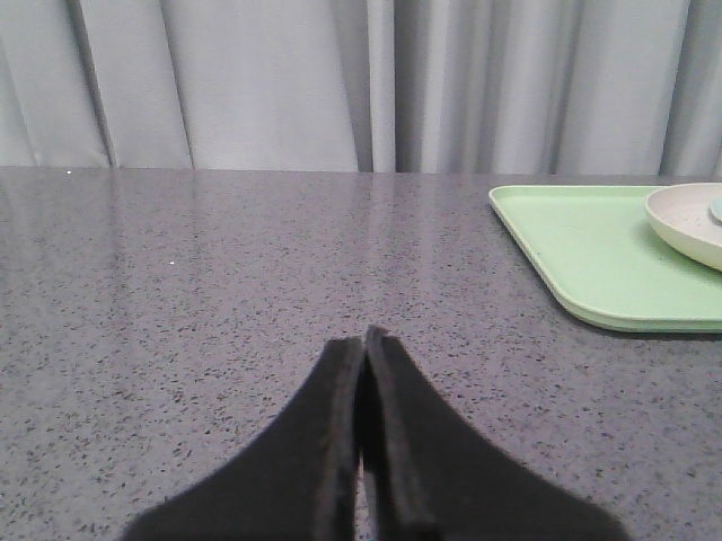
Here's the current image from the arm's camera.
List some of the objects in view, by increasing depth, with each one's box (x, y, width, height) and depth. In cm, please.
green tray: [490, 186, 232, 146], 41.6 cm
white bowl: [645, 183, 77, 87], 46.1 cm

